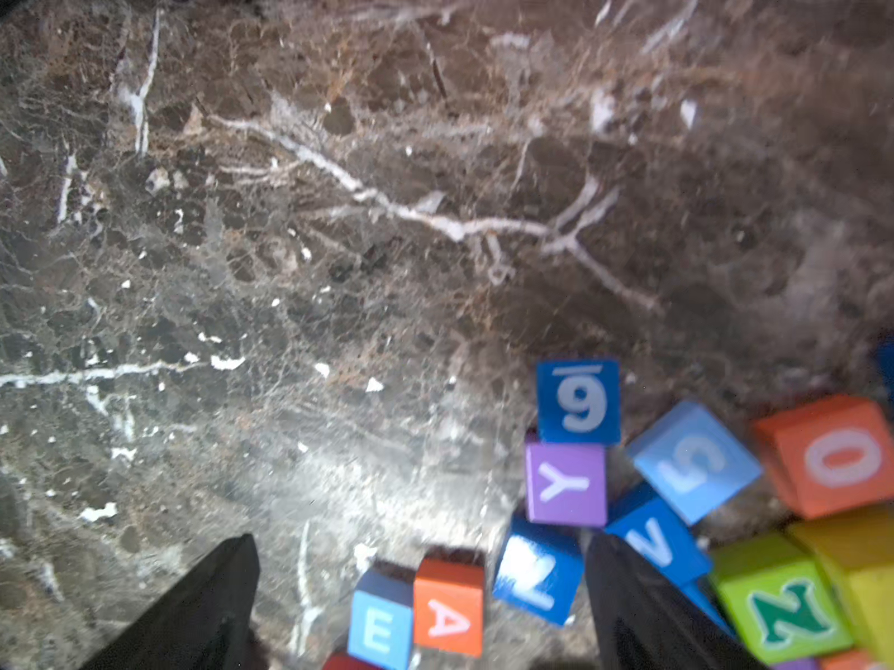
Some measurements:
**Question:** In the tool frame, what's the up-or-down component of the offset to the block at x=449, y=609 from the tool axis? Answer in a sentence.
**Answer:** I'd say 3.3 inches down.

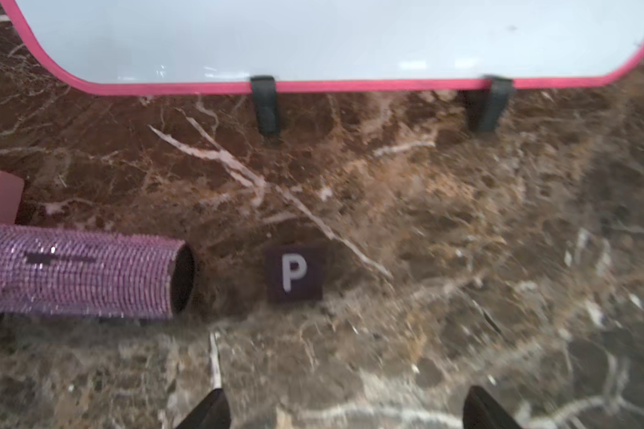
**Question:** In the tool frame, what's the up-or-down component of the offset to the glittery pink microphone at x=45, y=269 from the tool axis? Answer in a sentence.
**Answer:** I'd say 0.5 inches up.

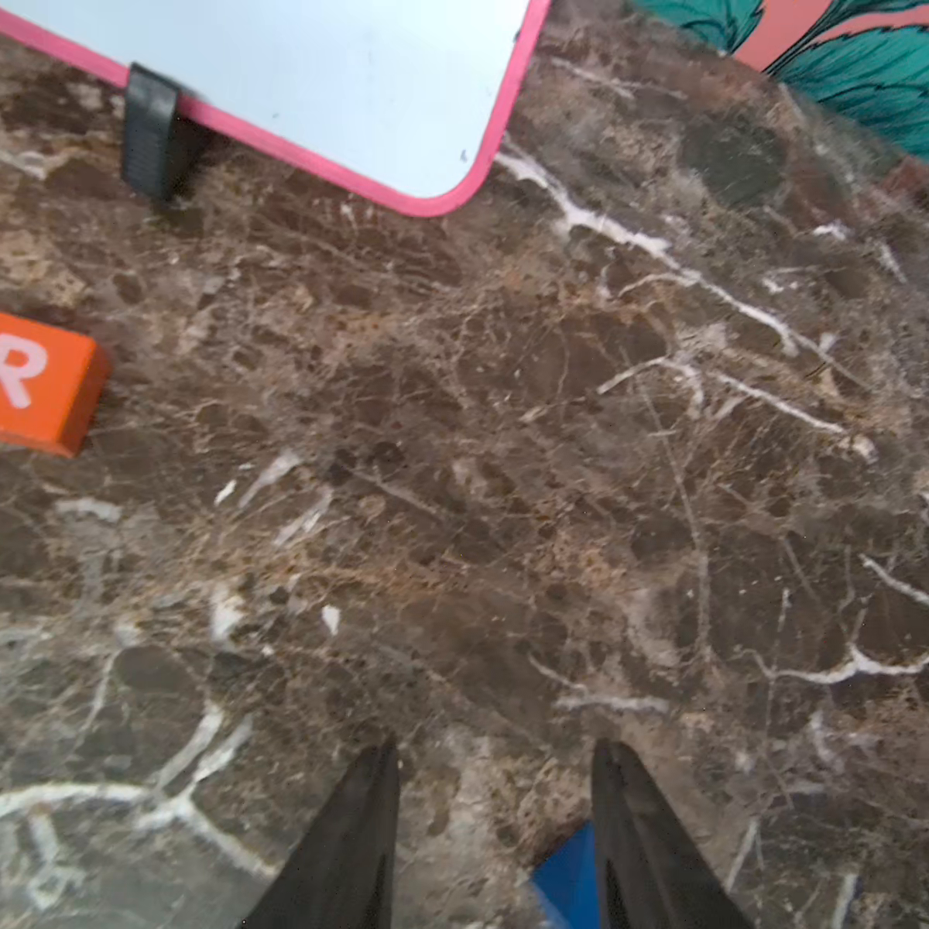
**Question:** In the tool frame, what's the up-or-down component of the offset to the blue cube at x=566, y=876 from the tool axis? Answer in a sentence.
**Answer:** I'd say 3.9 inches down.

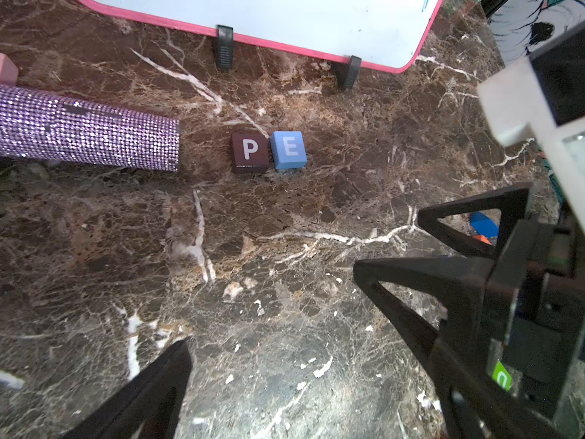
**Question:** In the tool frame, what's the up-or-down component of the offset to the glittery purple tube from the tool axis? Answer in a sentence.
**Answer:** I'd say 2.5 inches up.

